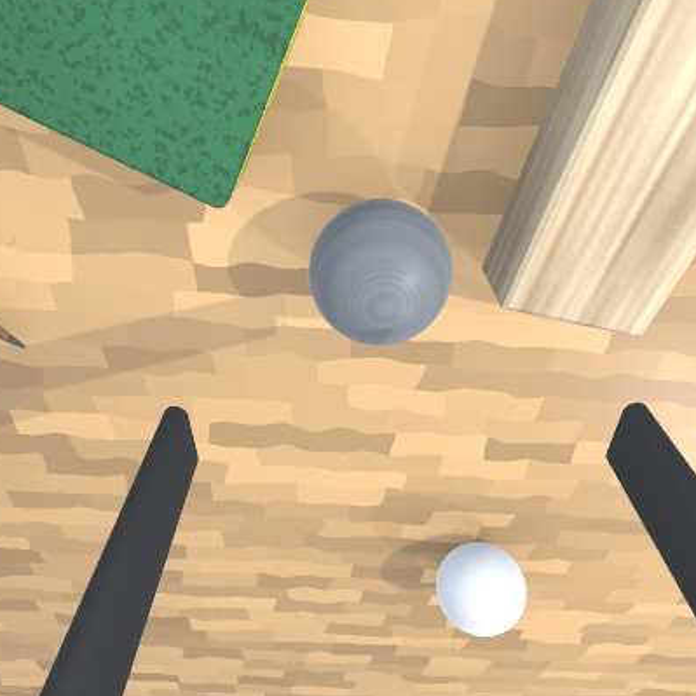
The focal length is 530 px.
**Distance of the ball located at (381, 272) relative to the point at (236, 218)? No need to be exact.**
6 cm or so.

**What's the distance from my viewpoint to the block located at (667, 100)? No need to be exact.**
12 cm, roughly.

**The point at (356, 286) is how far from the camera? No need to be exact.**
About 13 cm from the camera.

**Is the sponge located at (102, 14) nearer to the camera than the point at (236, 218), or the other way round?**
Pretty sure it's the sponge located at (102, 14).

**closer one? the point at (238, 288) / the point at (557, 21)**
The point at (557, 21), it seems.

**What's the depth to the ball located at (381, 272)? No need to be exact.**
I'd say 13 cm.

